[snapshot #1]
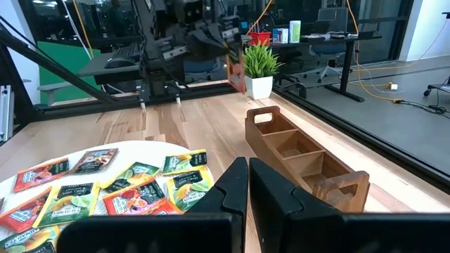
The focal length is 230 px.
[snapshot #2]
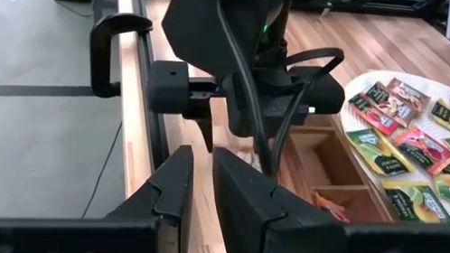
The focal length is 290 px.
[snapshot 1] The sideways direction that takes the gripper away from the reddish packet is right.
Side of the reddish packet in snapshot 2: right.
